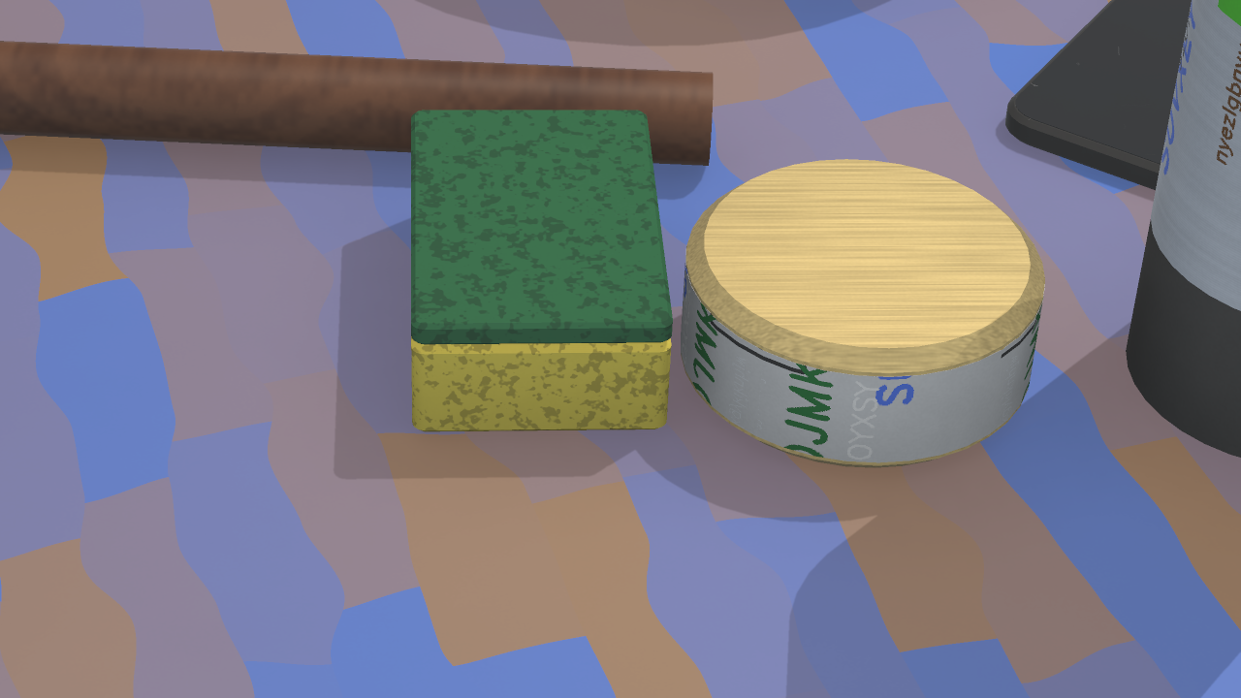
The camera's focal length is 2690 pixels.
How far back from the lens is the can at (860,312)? ~61.5 centimeters
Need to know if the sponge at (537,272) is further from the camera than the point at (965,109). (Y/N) N
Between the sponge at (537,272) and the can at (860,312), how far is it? ~7.6 centimeters
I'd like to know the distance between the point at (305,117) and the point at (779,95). ~13.6 centimeters
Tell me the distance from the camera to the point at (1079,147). ~72.8 centimeters
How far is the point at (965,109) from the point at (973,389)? ~15.8 centimeters
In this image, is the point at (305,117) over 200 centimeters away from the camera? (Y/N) N
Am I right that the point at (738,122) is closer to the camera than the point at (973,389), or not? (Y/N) N
